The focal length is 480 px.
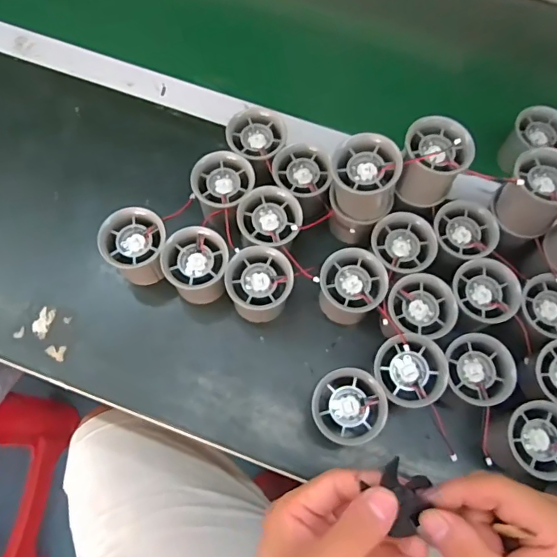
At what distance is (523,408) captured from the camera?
37.3cm

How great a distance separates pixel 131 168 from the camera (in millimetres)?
502

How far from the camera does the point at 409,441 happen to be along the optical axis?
412 mm

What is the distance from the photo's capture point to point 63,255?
0.461 m

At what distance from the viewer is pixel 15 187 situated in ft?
1.582

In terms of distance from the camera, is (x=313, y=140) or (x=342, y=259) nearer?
(x=342, y=259)

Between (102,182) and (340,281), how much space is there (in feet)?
0.872

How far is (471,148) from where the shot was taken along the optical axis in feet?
1.296

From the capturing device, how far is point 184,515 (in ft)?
1.703

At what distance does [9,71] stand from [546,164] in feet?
1.812

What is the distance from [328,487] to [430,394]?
0.132 metres

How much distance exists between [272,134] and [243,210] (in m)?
0.089

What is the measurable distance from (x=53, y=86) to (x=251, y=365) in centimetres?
37.3

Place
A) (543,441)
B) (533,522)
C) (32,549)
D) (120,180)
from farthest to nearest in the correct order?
(32,549), (120,180), (543,441), (533,522)

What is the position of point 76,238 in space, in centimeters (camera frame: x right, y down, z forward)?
(-19.5, -3.8, 46.8)

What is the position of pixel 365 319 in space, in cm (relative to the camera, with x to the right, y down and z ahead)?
(7.9, 3.7, 43.5)

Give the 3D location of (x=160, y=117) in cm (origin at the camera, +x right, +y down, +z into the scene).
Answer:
(-12.6, -17.2, 52.0)

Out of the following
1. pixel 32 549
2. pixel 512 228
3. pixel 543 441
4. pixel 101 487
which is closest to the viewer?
pixel 543 441

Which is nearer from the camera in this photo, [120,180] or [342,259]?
[342,259]

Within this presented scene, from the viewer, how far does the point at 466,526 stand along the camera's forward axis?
258mm

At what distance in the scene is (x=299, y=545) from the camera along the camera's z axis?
0.268m

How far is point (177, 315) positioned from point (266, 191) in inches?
5.45

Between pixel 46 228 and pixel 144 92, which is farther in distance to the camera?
pixel 144 92
